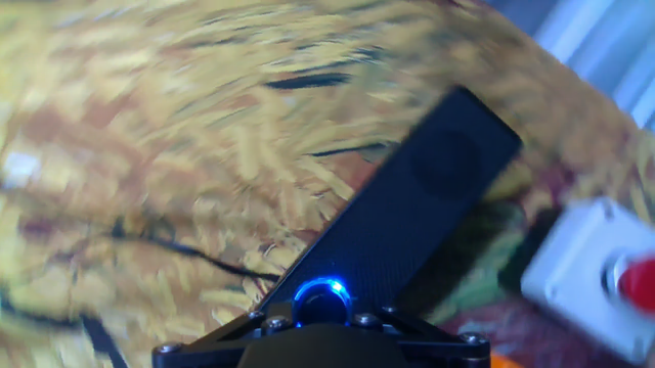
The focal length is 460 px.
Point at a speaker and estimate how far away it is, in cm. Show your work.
Location: (403, 214)
Edge pixels: (357, 193), (429, 257)
Size in the image = sqrt((429 - 357)^2 + (257 - 193)^2) = 96 px
Real size: about 5.7 cm
Depth = focal length * real size / size in the image = 460 * 5.7 / 96 = 27.3 cm
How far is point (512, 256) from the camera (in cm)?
33.2
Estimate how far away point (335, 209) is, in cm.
32.5
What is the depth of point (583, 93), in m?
0.347
